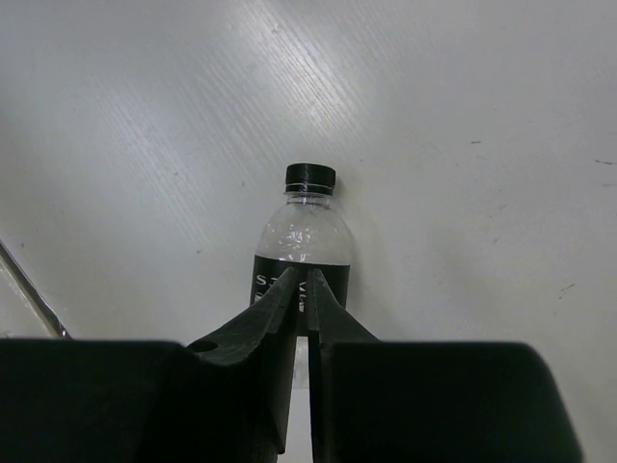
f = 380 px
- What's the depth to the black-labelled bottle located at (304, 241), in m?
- 0.218 meters
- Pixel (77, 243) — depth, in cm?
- 29.6 centimeters
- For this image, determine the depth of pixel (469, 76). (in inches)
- 9.6 inches
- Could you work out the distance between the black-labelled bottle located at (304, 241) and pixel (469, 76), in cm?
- 15.3 centimeters
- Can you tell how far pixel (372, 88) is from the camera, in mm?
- 253 millimeters
